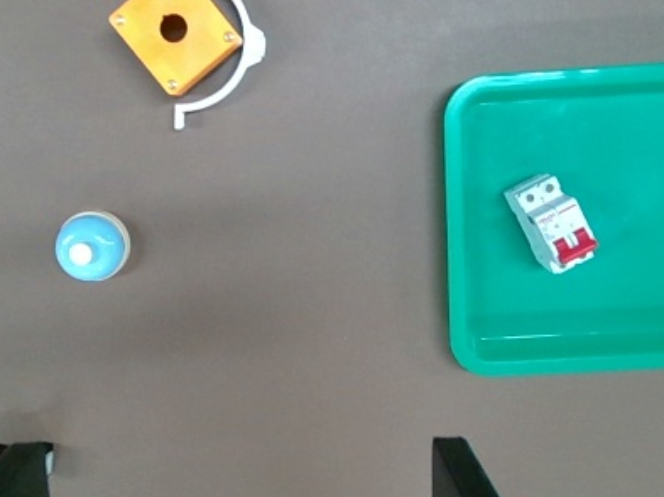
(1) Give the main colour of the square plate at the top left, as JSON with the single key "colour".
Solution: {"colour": "orange"}
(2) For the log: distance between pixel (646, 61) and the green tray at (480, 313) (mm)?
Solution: 260
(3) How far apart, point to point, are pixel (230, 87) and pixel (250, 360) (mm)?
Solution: 252
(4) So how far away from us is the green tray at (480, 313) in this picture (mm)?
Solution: 611
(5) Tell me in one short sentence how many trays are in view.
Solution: There is one tray in view.
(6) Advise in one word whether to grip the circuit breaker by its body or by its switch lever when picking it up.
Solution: Body
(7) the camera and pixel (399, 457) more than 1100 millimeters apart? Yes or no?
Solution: No
